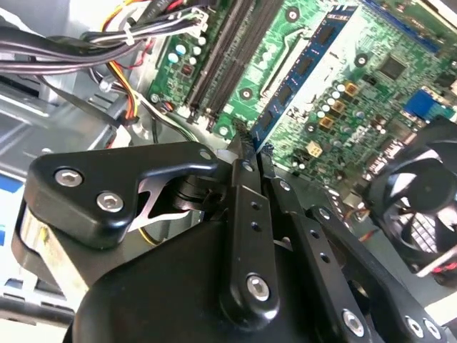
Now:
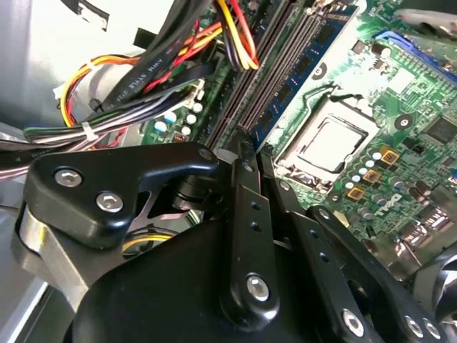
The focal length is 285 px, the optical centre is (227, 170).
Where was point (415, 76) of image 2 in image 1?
[367, 21]
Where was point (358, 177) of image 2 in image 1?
[327, 107]
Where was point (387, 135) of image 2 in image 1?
[349, 72]
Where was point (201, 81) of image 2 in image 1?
[205, 15]
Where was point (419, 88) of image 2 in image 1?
[371, 31]
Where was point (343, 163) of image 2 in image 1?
[315, 95]
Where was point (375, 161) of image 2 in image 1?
[341, 94]
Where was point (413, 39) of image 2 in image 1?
out of view
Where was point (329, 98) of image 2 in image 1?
[302, 37]
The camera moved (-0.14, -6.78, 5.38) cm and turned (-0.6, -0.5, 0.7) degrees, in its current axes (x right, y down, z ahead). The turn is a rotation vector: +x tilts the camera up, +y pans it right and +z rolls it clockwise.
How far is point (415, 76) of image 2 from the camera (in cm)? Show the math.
Same point in image 1: (367, 21)
Lens distortion: small
Without the rotation = (367, 21) rotated by (0.6, 0.5, -0.7) degrees = (369, 15)
Parallax in y = 15 - 76 = -61 px
Pixels from centre = 15 - 170 = -155 px
Depth = (focal length * move down - pixels from centre * move ahead) / parallax = (285 * (-6.78) - (-155) * 5.38) / (-61) = (-1932.3 - (-833.9)) / (-61) = -1098.4 / (-61) = 18.0 cm
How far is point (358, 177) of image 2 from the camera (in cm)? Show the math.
Same point in image 1: (327, 107)
Lens distortion: small
Without the rotation = (327, 107) rotated by (0.6, 0.5, -0.7) degrees = (329, 102)
Parallax in y = 102 - 177 = -75 px
Pixels from centre = 102 - 170 = -68 px
Depth = (focal length * move down - pixels from centre * move ahead) / parallax = (285 * (-6.78) - (-68) * 5.38) / (-75) = (-1932.3 - (-365.84)) / (-75) = -1566.46 / (-75) = 20.9 cm
